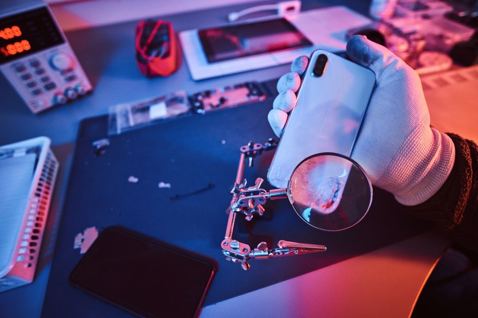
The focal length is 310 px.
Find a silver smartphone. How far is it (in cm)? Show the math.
Pixel: (322, 113)
Endpoints: (277, 187), (354, 63)
Apparent size = √((354 - 277)² + (187 - 63)²) = 146 px
Physical size ≈ 13.2 cm
Distance from the camera = focal length · physical size / apparent size = 310 · 13.2 / 146 = 28.0 cm
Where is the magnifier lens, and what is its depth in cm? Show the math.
Pixel: (330, 191)
Endpoints: (290, 178), (369, 205)
Apparent size = √((369 - 290)² + (205 - 178)²) = 83 px
Physical size ≈ 6.5 cm
Distance from the camera = focal length · physical size / apparent size = 310 · 6.5 / 83 = 24.3 cm
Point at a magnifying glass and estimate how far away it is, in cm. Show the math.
Pixel: (308, 196)
Endpoints: (226, 226), (368, 179)
Apparent size = √((368 - 226)² + (226 - 179)²) = 150 px
Physical size ≈ 11.4 cm
Distance from the camera = focal length · physical size / apparent size = 310 · 11.4 / 150 = 23.6 cm
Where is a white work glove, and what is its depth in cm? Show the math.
Pixel: (386, 125)
Endpoints: (299, 57), (444, 182)
Apparent size = √((444 - 299)² + (182 - 57)²) = 191 px
Physical size ≈ 16.8 cm
Distance from the camera = focal length · physical size / apparent size = 310 · 16.8 / 191 = 27.3 cm
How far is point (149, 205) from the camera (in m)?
0.297
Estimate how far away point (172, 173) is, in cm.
31.9
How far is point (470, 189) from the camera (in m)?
0.246
